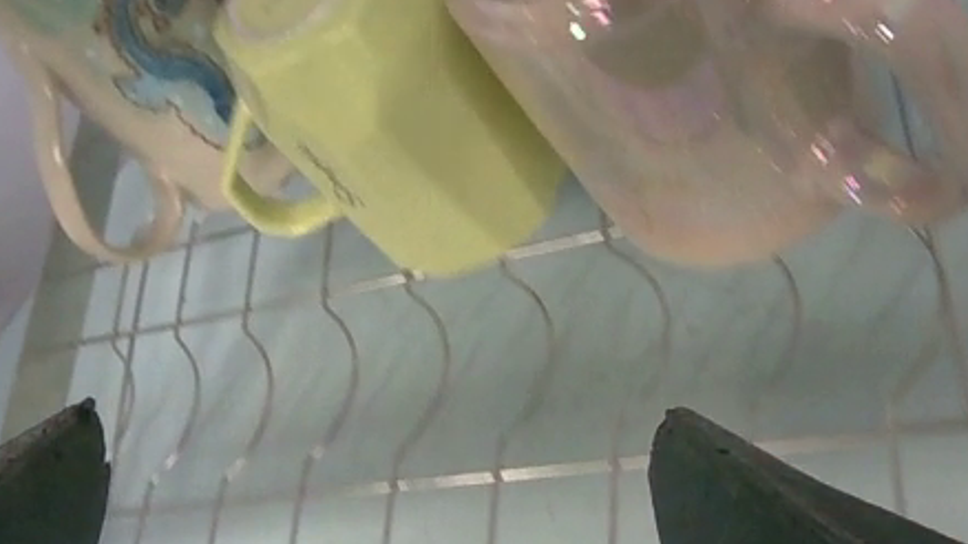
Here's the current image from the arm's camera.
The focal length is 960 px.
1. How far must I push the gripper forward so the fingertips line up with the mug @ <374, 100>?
0.138 m more.
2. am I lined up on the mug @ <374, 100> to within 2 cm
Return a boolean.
false
